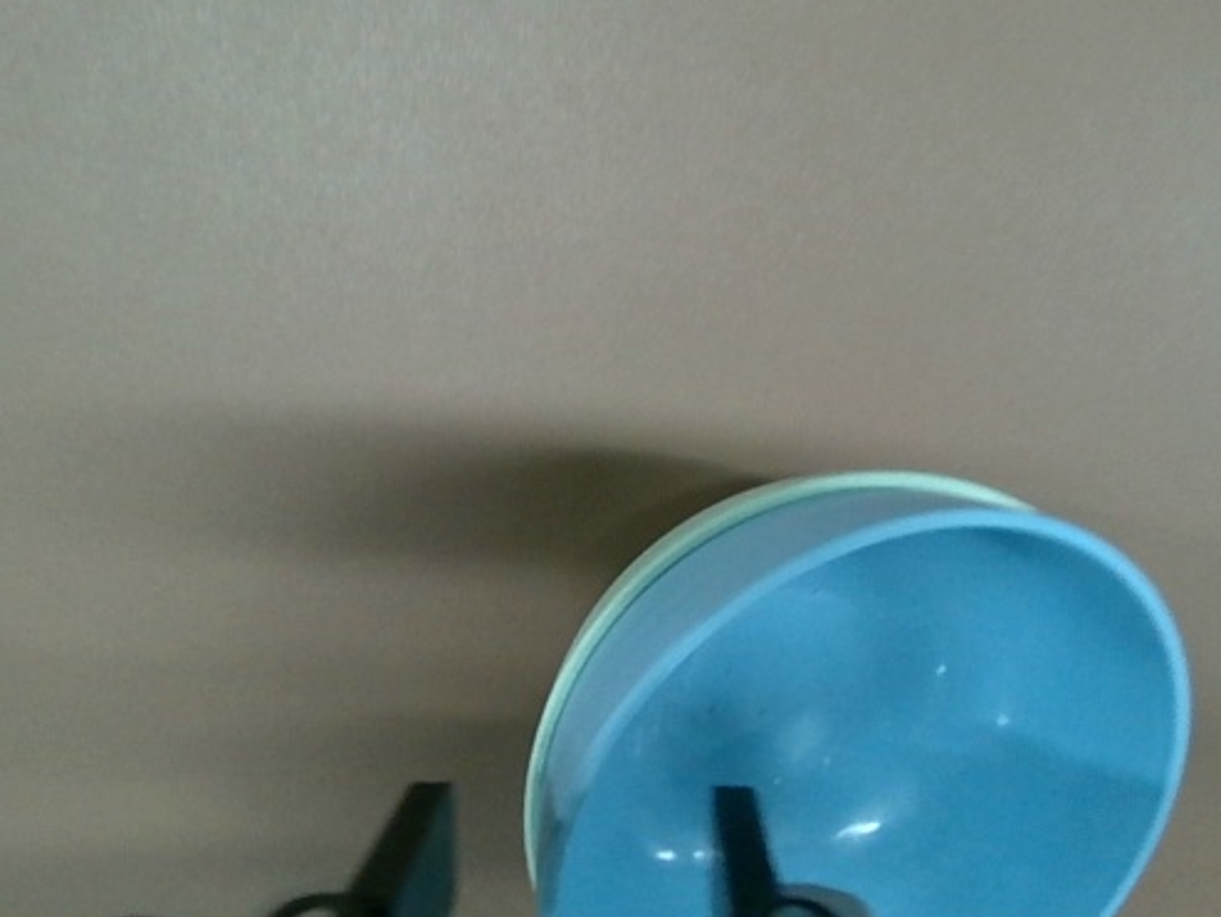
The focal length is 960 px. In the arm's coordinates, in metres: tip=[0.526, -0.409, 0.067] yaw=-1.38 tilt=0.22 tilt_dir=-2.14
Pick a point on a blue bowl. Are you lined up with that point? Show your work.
Blue bowl: pixel (930, 715)
Spot straight below the gripper: (550, 669)
Gap right in the image ~ 0.086 m
Gap up in the image ~ -0.007 m
Image right, in the arm's axes = (cos(yaw), sin(yaw)) = (cos(-1.38), sin(-1.38)) = (0.190, -0.982)
Image up, in the arm's axes = (-sin(yaw), cos(yaw)) = (0.982, 0.190)
Move = gap right * image right + gap up * image up = 0.086 * (0.190, -0.982) + (-0.007) * (0.982, 0.190) = (0.009, -0.086) m
Goal = tip + move = (0.526, -0.409) + (0.009, -0.086) = (0.535, -0.495) m
Length of the move = sqrt(0.009**2 + (-0.086)**2) = 0.086 m
Lined up (within 0.02 m)? 0.086 >= 0.02, so no
